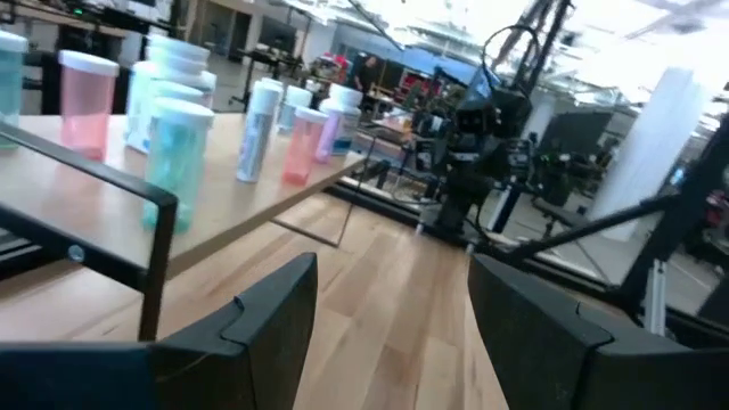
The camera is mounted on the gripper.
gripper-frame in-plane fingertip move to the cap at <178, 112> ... Left by 92 millimeters and up by 40 millimeters.
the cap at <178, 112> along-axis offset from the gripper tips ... 67 millimeters.
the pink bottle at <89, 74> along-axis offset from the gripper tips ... 124 millimeters.
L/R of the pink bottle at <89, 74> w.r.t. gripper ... Left.
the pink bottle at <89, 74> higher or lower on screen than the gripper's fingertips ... Higher.
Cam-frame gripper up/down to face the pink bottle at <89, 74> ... Up.
